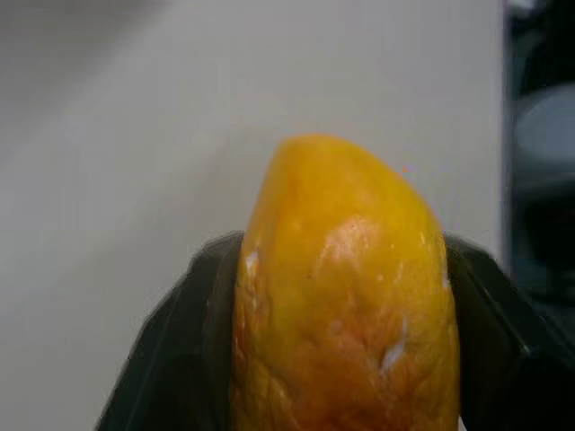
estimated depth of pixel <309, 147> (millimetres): 75
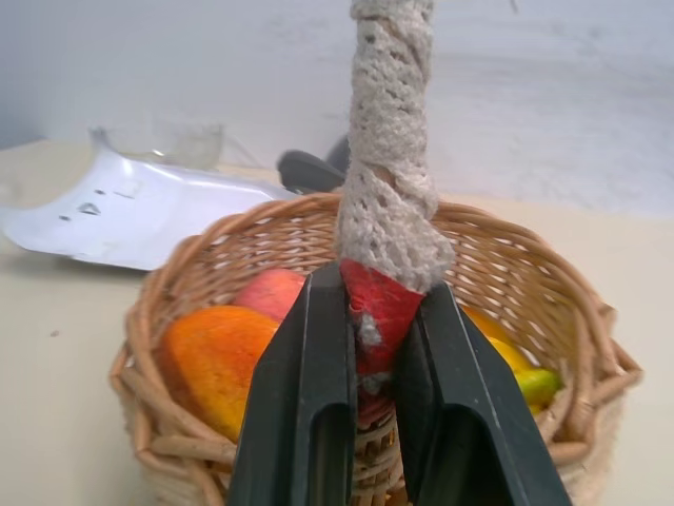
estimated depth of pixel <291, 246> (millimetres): 267
